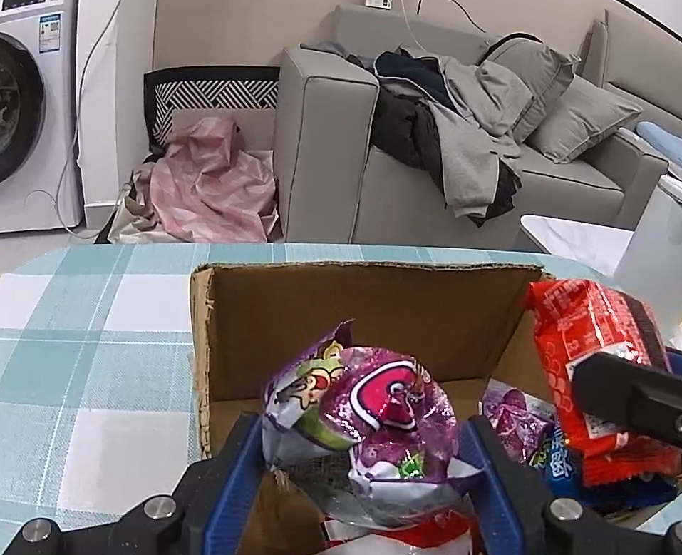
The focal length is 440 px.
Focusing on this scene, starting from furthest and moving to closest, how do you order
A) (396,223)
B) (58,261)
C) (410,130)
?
1. (396,223)
2. (410,130)
3. (58,261)

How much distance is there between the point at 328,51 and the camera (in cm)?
146.8

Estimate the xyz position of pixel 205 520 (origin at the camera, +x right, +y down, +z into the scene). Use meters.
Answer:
(-0.027, 0.046, 0.073)

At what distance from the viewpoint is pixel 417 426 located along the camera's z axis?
0.334 feet

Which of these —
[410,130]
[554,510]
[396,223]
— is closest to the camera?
[554,510]

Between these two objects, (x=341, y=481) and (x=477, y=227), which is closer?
(x=341, y=481)

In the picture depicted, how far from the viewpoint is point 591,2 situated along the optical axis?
1.582 m

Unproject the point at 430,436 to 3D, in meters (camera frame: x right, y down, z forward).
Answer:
(0.022, 0.039, 0.102)

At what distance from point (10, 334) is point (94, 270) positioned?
0.106 meters

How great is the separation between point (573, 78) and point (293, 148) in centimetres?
113.8

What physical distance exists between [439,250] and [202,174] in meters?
1.246

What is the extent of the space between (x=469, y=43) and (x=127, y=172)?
1.391 meters

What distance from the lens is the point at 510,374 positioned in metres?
0.269

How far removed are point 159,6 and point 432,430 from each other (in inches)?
71.93

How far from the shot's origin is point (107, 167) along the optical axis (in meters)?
1.194

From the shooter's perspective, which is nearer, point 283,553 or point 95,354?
point 283,553

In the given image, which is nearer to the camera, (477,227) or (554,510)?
(554,510)

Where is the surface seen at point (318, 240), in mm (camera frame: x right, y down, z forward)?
(-64, -104, 1232)

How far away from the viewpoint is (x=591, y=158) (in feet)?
4.933

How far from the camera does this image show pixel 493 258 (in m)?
0.476

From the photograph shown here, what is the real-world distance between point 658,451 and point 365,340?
0.542 ft

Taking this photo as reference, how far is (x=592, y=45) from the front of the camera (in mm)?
1680

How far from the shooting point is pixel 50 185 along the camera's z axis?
1.121 meters
